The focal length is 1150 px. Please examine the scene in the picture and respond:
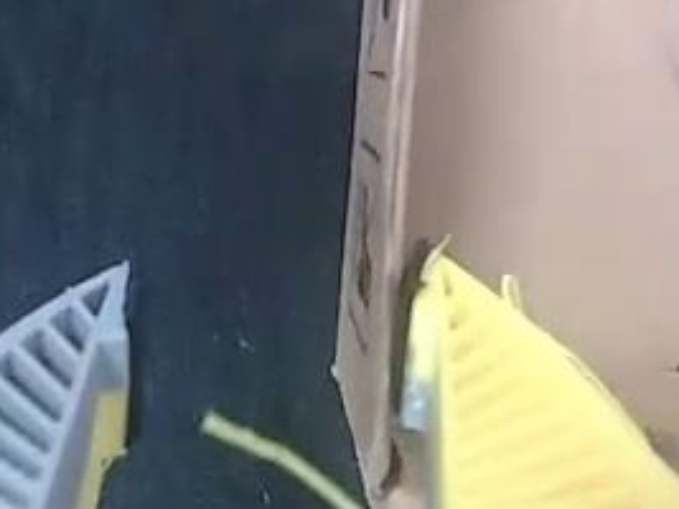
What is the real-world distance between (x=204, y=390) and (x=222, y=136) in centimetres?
3.8

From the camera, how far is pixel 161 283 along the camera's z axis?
17.1 centimetres

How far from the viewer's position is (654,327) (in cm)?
16.7

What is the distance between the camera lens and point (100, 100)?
0.166 meters

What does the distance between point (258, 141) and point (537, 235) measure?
0.042 m

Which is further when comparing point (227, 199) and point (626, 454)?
point (227, 199)

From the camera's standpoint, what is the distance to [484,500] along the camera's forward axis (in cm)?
9.9

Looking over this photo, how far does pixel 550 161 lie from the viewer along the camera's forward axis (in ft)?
0.538

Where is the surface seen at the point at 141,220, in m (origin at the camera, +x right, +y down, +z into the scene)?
(-0.029, -0.005, 0.169)

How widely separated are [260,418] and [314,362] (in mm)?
12

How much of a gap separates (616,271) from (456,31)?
0.040 meters

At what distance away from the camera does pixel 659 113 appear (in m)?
0.164

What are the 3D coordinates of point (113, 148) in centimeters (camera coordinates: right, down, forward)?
(-3.3, -1.5, 16.7)

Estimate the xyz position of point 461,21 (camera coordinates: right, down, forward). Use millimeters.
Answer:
(17, -33, 161)

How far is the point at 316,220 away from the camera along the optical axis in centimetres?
17.1

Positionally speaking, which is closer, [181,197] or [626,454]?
[626,454]

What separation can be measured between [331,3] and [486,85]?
2.5 cm

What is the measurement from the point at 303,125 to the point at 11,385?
2.79 inches

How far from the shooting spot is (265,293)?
0.565 ft

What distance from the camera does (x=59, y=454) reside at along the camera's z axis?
101 mm

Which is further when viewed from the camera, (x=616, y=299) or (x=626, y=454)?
(x=616, y=299)
